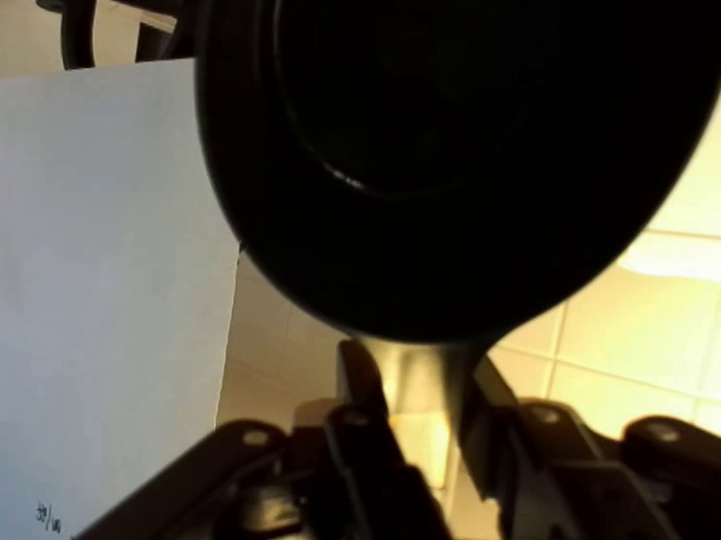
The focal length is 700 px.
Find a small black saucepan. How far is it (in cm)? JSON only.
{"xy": [460, 91], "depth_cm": 16.0}
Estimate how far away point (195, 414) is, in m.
0.44
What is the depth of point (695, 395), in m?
0.59
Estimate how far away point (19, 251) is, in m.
0.62
